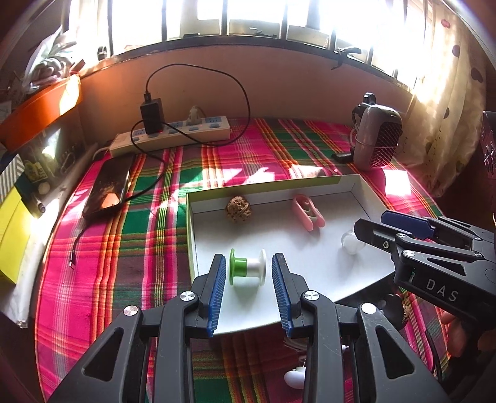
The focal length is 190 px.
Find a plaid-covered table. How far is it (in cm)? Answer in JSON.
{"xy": [124, 248], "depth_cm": 18.9}
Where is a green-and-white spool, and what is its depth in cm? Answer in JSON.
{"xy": [247, 270], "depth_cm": 15.8}
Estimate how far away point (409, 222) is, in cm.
12.8
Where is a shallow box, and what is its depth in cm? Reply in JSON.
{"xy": [356, 198], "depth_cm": 25.9}
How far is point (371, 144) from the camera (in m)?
0.27
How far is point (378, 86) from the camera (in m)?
0.40
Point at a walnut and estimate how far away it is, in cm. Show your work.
Position in the image: (237, 209)
Edge pixels: (228, 201), (248, 217)
Apparent size = sqrt((248 - 228)**2 + (217 - 201)**2) = 26 px
True size ~ 2.8 cm
Distance = focal length * true size / apparent size = 190 * 2.8 / 26 = 20.5 cm
